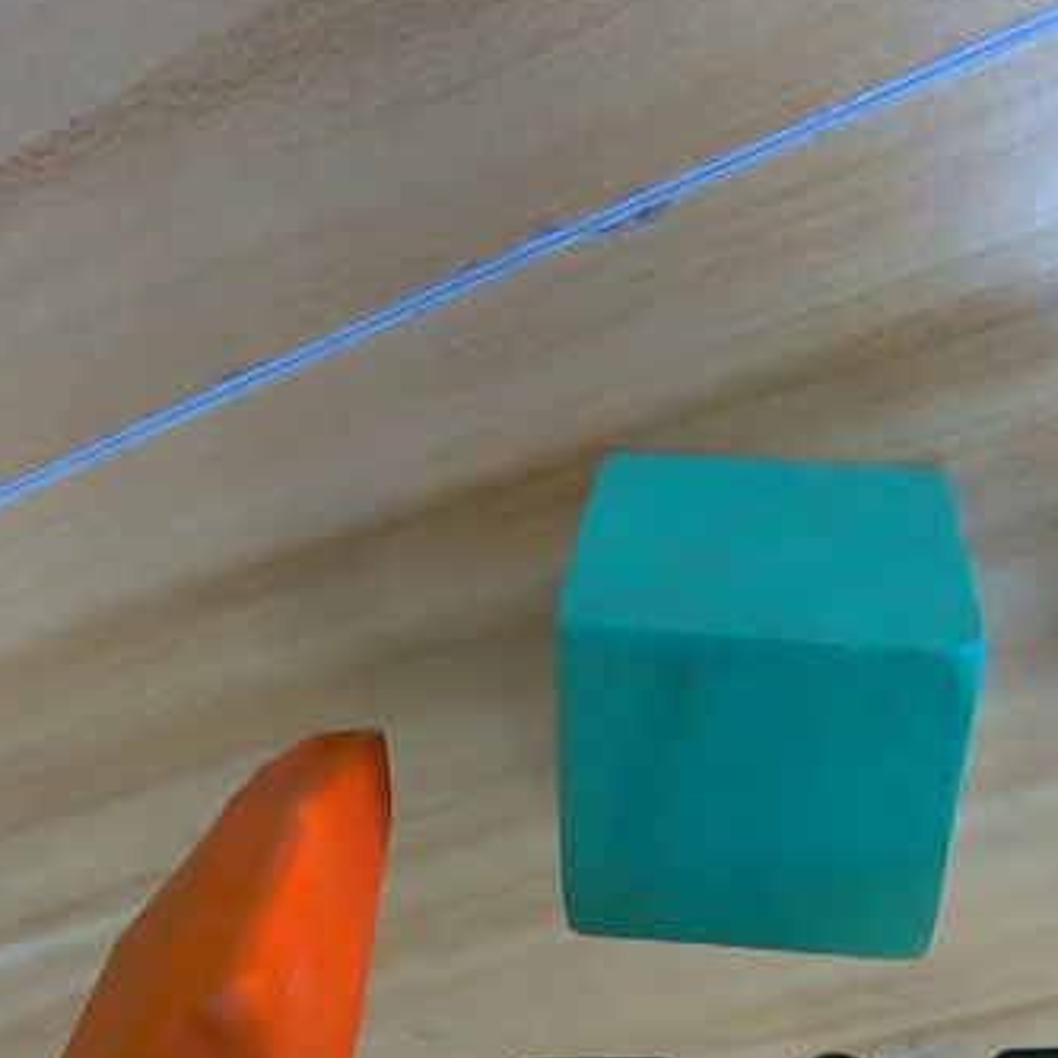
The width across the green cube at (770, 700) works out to 0.04 m.
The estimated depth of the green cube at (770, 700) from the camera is 0.12 m.
